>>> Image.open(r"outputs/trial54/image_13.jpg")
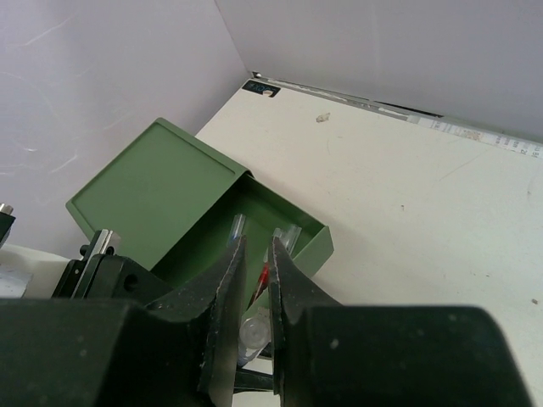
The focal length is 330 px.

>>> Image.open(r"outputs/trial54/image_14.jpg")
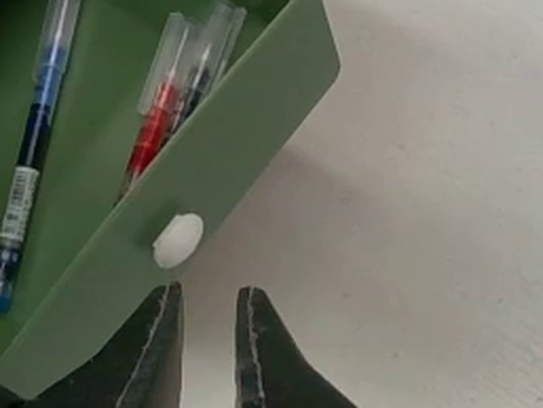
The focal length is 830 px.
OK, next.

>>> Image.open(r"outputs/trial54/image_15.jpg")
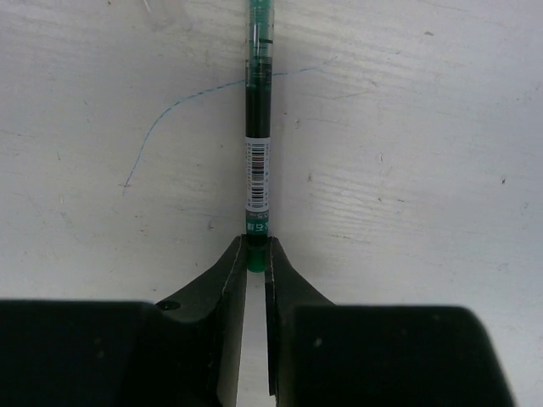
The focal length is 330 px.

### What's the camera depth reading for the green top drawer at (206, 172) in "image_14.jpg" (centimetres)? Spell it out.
Twenty-eight centimetres.

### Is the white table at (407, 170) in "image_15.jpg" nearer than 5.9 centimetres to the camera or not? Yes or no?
No.

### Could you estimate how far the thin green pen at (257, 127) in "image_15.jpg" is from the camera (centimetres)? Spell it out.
Thirteen centimetres.

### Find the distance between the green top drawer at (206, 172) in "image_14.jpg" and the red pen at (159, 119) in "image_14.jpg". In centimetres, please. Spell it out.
Five centimetres.

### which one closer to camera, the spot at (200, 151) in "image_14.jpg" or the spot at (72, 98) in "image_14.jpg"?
The spot at (200, 151) in "image_14.jpg".

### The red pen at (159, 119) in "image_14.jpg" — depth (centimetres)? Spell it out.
Thirty-two centimetres.

